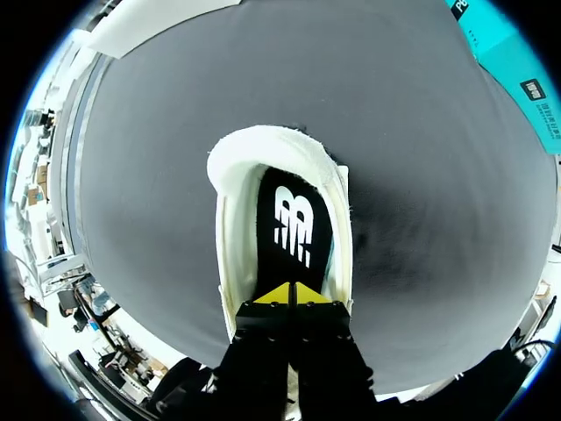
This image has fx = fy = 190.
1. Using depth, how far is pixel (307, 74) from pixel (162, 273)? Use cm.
32.5
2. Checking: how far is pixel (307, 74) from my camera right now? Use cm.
14.7
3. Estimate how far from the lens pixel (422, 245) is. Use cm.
16.3
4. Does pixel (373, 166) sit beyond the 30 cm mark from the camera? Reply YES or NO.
NO
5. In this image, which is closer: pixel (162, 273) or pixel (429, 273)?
pixel (429, 273)
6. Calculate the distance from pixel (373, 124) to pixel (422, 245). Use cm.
13.6
